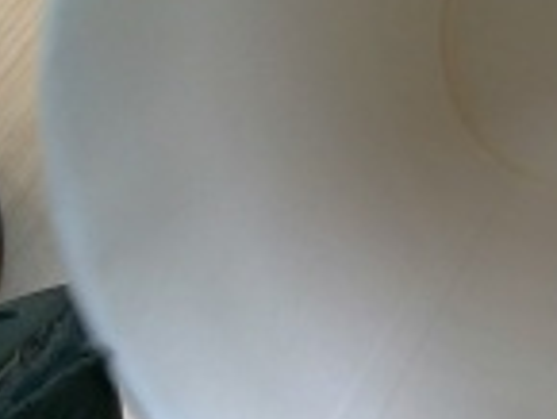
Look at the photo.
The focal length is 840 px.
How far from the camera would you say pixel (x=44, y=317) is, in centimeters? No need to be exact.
About 8 centimeters.
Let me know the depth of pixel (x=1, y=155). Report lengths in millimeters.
About 266 millimeters.
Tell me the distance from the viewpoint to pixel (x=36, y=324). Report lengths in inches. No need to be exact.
About 3 inches.
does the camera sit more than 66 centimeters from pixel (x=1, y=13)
No.
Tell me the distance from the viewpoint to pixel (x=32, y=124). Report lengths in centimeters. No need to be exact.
About 28 centimeters.
